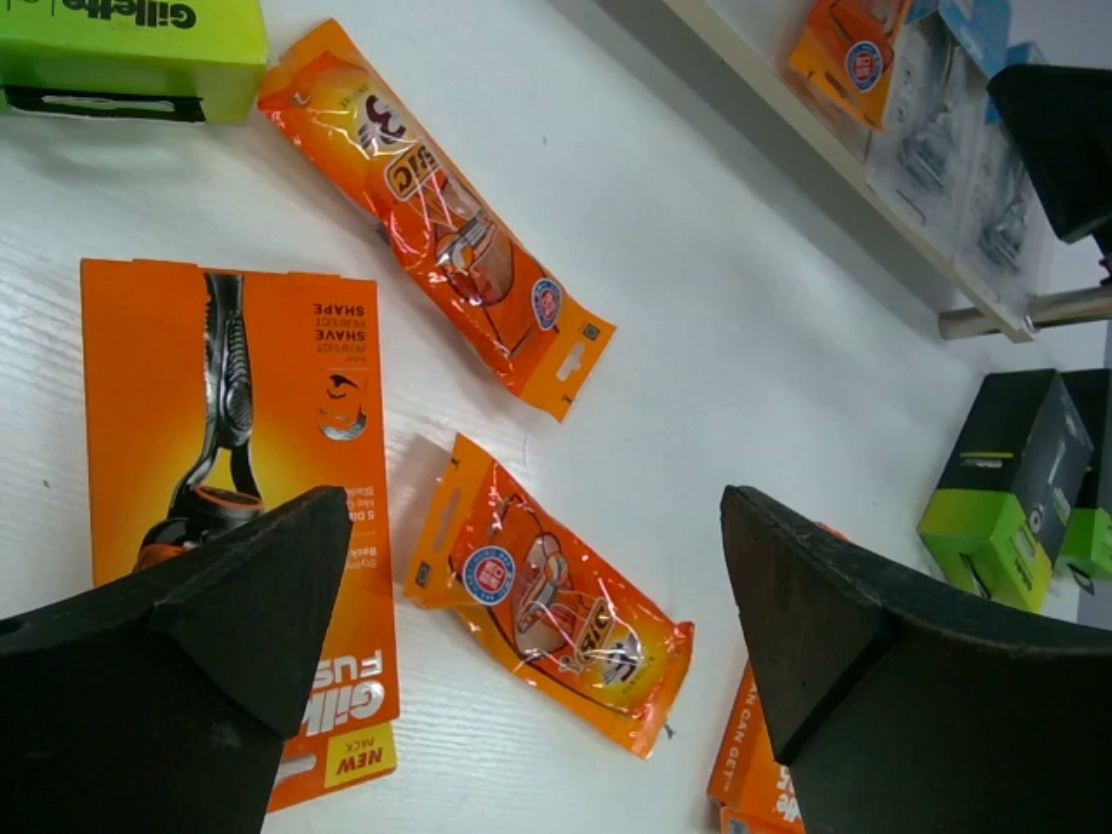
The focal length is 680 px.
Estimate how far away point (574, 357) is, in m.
0.328
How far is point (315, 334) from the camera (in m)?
0.256
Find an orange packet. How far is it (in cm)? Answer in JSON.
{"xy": [546, 607], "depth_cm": 31.9}
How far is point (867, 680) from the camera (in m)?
0.083
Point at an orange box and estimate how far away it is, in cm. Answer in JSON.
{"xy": [233, 386], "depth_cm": 24.0}
